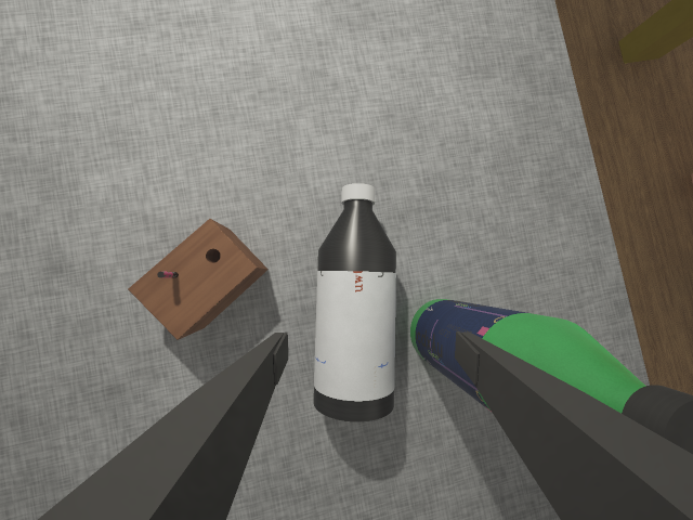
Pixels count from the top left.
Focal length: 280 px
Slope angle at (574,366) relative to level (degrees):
62
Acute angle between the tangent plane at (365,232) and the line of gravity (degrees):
59
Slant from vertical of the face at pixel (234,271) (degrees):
90
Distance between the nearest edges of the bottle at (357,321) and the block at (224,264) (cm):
4.8
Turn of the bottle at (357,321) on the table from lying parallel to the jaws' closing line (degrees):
88
